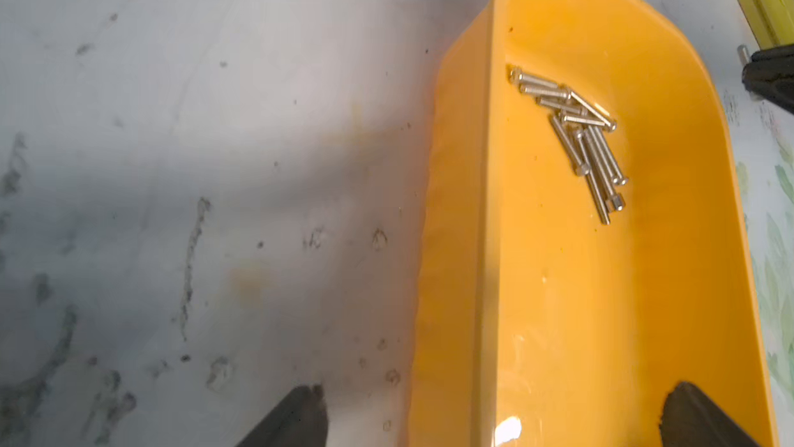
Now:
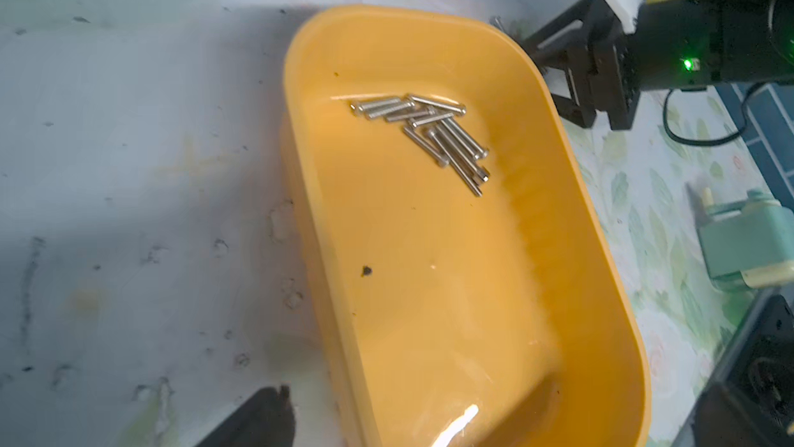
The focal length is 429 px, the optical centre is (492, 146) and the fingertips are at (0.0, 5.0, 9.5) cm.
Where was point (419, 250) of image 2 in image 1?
[537, 254]
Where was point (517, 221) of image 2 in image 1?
[638, 270]
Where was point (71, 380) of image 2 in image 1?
[228, 377]
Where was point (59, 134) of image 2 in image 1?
[233, 78]
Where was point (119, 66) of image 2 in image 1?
[295, 8]
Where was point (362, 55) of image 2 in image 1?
[539, 16]
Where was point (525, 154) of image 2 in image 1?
[671, 196]
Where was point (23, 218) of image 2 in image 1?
[191, 172]
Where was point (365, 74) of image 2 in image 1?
[532, 42]
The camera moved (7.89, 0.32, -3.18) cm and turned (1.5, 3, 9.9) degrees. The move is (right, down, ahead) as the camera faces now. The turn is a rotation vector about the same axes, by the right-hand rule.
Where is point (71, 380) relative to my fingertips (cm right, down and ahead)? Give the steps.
Same point in image 1: (228, 377)
Lens distortion: small
Without the rotation = (228, 377) rotated by (-1.5, -3, -9.9) degrees = (239, 446)
Parallax in x = 239 - 71 = 168 px
Pixels from centre = 239 - 492 = -253 px
Depth = (focal length * move right - pixels from centre * move ahead) / parallax = (429 * 7.89 - (-253) * (-3.18)) / 168 = (3384.81 - 804.54) / 168 = 2580.27 / 168 = 15.4 cm
Right of the camera ≈ -15.1 cm
Down from the camera ≈ 7.8 cm
Offset = (right, down, depth) - fingertips = (-15.1, 7.8, 15.4) - (0.0, 5.0, 9.5) = (-15.1, 2.8, 5.9) cm
Is that point where the fingertips would close? no
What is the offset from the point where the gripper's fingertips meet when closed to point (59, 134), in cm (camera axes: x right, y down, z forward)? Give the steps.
Same point in image 1: (233, 78)
Lens distortion: small
Without the rotation = (233, 78) rotated by (-1.5, -3, -9.9) degrees = (195, 136)
Parallax in x = 195 - 59 = 136 px
Pixels from centre = 195 - 492 = -297 px
Depth = (focal length * move right - pixels from centre * move ahead) / parallax = (429 * 7.89 - (-297) * (-3.18)) / 136 = (3384.81 - 944.46) / 136 = 2440.35 / 136 = 17.9 cm
Right of the camera = (x - centre x) * depth / focal length = (59 - 492) * 17.9 / 429 = -18.1 cm
Down from the camera = (y - centre y) * depth / focal length = (134 - 146) * 17.9 / 429 = -0.5 cm
Offset = (right, down, depth) - fingertips = (-18.1, -0.5, 17.9) - (0.0, 5.0, 9.5) = (-18.1, -5.5, 8.4) cm
Is that point where the fingertips would close? no
